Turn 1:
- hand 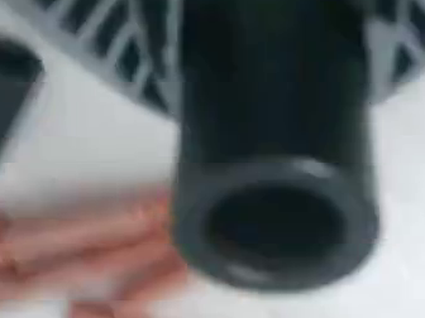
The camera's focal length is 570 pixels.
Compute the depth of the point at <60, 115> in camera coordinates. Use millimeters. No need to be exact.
308 millimetres.
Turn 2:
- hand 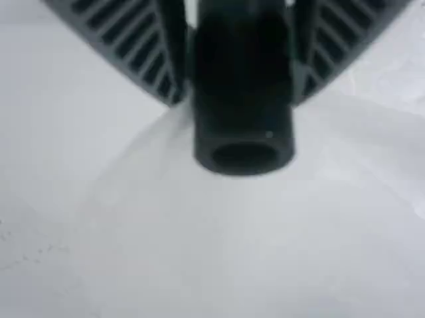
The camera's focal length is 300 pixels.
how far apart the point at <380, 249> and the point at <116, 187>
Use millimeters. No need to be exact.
229 millimetres.
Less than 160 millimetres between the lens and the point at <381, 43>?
No.
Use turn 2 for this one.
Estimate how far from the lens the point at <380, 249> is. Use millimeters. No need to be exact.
254 millimetres.
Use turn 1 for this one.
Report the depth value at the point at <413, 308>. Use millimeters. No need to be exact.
250 millimetres.
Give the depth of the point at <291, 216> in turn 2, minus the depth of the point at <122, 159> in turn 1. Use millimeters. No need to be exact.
-53 millimetres.
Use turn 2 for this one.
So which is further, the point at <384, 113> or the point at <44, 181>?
The point at <44, 181>.
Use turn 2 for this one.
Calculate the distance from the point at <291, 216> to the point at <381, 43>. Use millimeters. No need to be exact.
145 millimetres.
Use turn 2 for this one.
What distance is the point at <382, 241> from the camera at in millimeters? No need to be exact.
252 millimetres.
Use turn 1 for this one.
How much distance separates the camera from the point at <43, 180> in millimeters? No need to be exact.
305 millimetres.
